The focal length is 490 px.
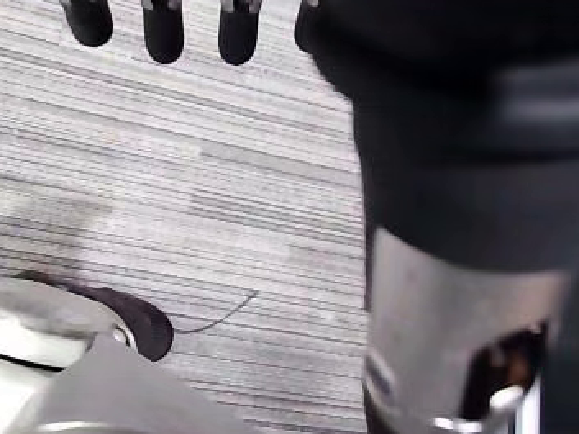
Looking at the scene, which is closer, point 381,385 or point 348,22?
point 348,22

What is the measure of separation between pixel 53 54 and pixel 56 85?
0.127 ft

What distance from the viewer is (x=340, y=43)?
70mm

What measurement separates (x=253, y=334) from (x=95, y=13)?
479 millimetres

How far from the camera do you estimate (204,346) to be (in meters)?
0.562

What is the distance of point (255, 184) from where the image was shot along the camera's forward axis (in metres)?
0.611

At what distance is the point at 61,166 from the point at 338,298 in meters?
0.362

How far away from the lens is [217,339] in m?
0.569

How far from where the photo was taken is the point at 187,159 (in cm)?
58.4

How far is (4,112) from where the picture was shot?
1.684 ft

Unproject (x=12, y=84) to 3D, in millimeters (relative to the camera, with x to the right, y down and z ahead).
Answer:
(-311, -149, 519)

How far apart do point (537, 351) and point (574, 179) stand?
38mm

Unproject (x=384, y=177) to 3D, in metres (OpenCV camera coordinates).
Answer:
(0.014, -0.006, 0.077)

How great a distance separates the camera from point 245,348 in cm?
58.0

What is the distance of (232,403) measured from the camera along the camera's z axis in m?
0.566

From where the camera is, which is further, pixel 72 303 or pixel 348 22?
pixel 72 303

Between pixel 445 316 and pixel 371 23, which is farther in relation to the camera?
pixel 445 316

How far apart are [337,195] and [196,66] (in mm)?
242

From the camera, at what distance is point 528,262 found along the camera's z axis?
7.8 centimetres

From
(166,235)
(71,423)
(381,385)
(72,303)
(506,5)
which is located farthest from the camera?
(166,235)

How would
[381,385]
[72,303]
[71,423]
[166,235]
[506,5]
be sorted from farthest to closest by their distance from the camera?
[166,235], [72,303], [71,423], [381,385], [506,5]

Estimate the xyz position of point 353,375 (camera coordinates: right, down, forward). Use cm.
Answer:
(7.3, 18.5, 62.2)

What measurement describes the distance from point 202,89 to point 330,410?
0.407 metres
